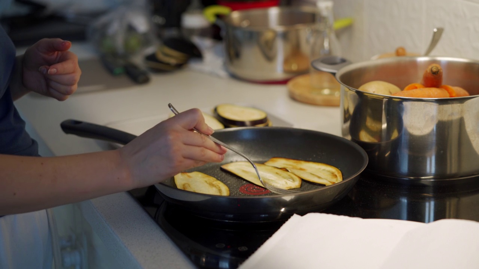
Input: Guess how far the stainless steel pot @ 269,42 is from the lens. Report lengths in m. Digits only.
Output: 1.537
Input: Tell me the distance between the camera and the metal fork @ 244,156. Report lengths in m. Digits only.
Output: 1.032
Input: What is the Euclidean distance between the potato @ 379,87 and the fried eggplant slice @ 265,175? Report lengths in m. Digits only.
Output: 0.212
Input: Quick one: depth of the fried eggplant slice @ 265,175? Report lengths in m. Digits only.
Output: 1.098
